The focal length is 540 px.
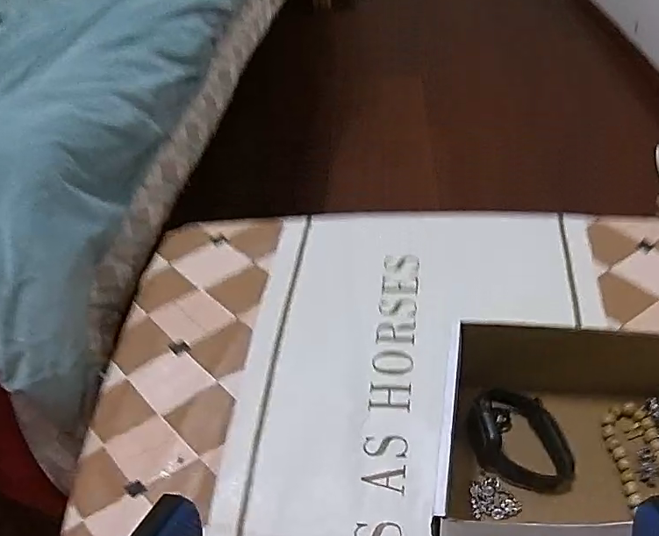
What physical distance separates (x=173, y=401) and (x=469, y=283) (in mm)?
248

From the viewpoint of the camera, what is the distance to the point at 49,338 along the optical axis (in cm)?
39.5

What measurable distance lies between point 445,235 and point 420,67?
4.424ft

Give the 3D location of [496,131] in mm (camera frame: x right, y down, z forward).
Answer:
(424, -369, 1341)

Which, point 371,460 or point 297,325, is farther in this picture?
point 297,325

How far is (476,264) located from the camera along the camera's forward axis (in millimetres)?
432

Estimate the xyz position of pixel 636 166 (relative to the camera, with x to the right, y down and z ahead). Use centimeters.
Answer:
(75.7, -28.1, 118.8)

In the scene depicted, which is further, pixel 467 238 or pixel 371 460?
pixel 467 238

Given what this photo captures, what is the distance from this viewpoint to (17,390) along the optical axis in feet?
1.251

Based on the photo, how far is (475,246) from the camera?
0.446 meters

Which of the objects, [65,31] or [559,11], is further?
[559,11]

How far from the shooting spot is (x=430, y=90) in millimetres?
1520

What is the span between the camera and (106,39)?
641 millimetres

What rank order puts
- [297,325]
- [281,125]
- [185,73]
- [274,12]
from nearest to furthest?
[297,325] < [185,73] < [274,12] < [281,125]

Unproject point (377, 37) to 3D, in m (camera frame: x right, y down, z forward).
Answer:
(0.150, -0.853, 1.855)

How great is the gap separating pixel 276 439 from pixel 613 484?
0.226 metres

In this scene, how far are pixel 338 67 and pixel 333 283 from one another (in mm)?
1442

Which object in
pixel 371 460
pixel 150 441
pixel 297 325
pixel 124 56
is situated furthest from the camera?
pixel 124 56

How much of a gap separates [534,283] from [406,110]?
45.10 inches

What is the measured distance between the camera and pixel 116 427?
37.9cm

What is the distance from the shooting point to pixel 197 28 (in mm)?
720

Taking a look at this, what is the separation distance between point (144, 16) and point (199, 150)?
228 millimetres

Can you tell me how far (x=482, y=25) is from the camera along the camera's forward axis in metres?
1.861
